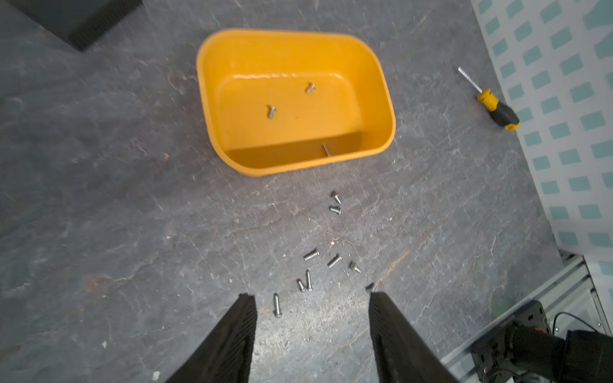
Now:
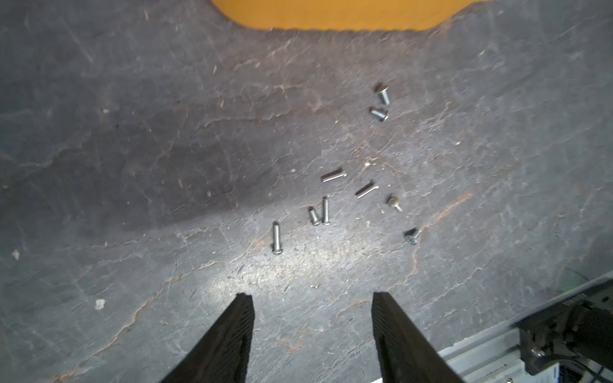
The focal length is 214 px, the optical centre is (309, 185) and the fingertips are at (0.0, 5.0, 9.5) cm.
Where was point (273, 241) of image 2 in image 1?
[275, 308]
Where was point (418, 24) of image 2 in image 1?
[352, 156]
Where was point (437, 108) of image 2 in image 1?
[372, 199]
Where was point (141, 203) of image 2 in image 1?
[187, 294]
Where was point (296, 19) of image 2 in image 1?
[279, 171]
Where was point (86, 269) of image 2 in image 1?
[148, 349]
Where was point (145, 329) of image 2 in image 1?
out of view
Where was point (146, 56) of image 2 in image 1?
[193, 200]
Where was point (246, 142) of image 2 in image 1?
[253, 242]
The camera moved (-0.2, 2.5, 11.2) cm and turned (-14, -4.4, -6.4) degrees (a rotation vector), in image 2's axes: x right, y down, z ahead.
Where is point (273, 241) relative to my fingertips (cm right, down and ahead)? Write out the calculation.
Match in image 1: (275, 308)
Lens distortion: small
With the camera's turn undone = (275, 308) rotated by (14, 4.4, 6.4) degrees = (285, 242)
Parallax in x = 285 − 273 = 12 px
Pixels from centre = 285 − 309 = -24 px
Depth = (focal length × move right − pixels from centre × move ahead) ÷ parallax = (214 × (-0.2) − (-24) × 11.2) ÷ 12 = (-42.8 − (-268.8)) ÷ 12 = 226 ÷ 12 = 18.8 cm
Right of the camera ≈ -3.1 cm
Down from the camera ≈ 4.6 cm
Offset = (right, down, depth) − fingertips = (-3.1, 4.6, 18.8) − (0.0, 5.0, 9.5) = (-3.1, -0.4, 9.3) cm
If I closed now, would that point be between the fingertips? no
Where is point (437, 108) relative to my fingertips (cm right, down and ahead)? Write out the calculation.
Match in image 1: (372, 199)
Lens distortion: small, but non-square pixels can throw off triangulation
Depth ≈ 22.0 cm
Right of the camera ≈ 13.2 cm
Down from the camera ≈ -7.4 cm
Offset = (right, down, depth) − fingertips = (13.2, -7.4, 22.0) − (0.0, 5.0, 9.5) = (13.2, -12.4, 12.5) cm
If I closed now, would that point be between the fingertips? no
